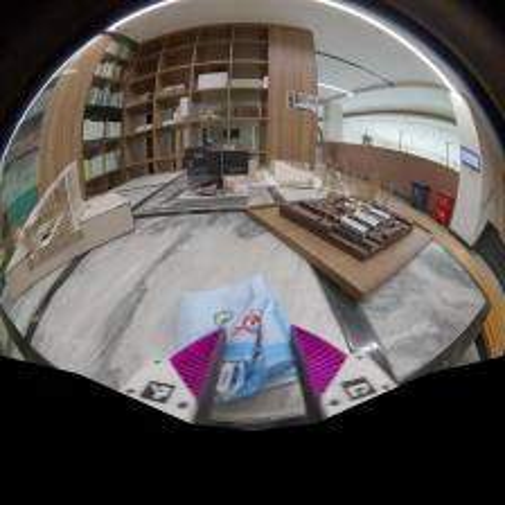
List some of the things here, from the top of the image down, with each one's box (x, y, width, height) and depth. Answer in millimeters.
white architectural model: [273, 160, 47, 29]; 1108 mm
dark brown architectural model: [280, 192, 135, 70]; 403 mm
wooden board: [246, 205, 185, 95]; 317 mm

